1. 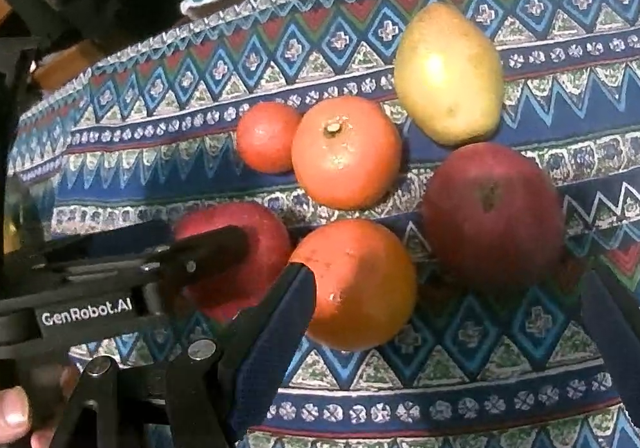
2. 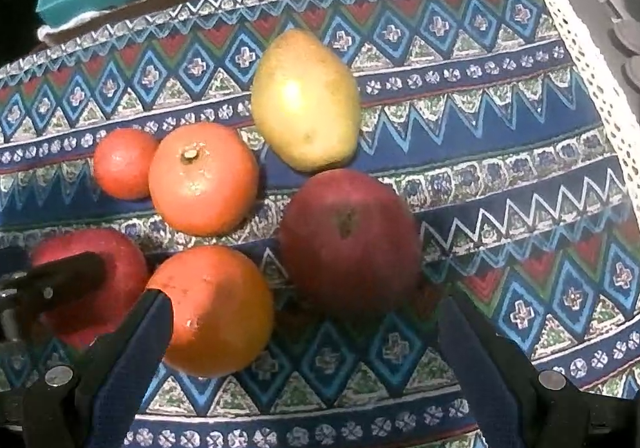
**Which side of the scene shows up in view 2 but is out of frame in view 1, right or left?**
right

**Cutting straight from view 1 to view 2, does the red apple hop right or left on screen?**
left

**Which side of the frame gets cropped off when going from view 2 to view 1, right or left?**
right

